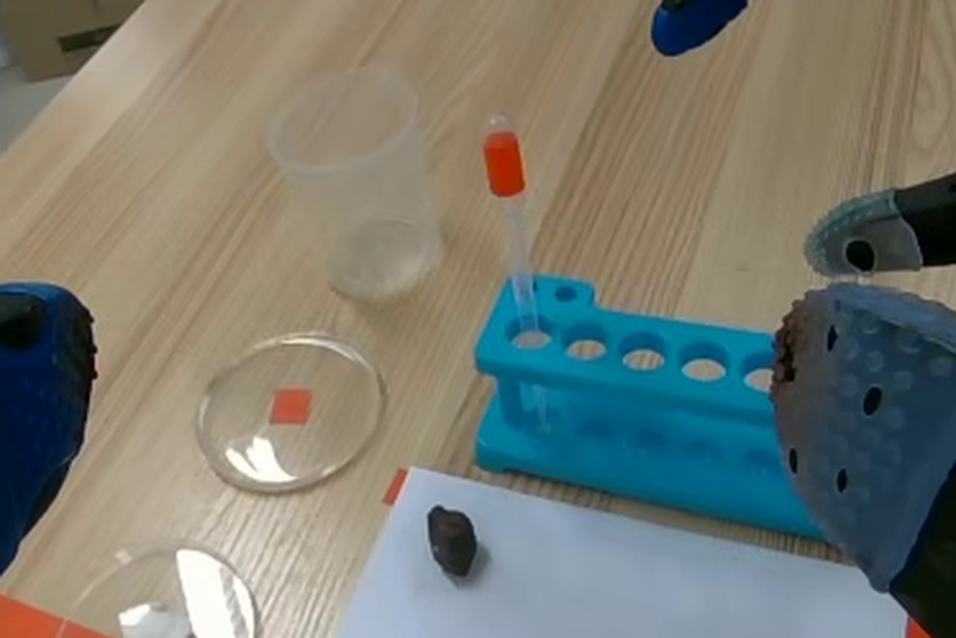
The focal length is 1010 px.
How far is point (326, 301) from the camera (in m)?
0.536
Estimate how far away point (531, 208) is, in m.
0.548
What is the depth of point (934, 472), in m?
0.089
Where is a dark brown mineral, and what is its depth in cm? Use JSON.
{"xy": [452, 536], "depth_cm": 40.0}
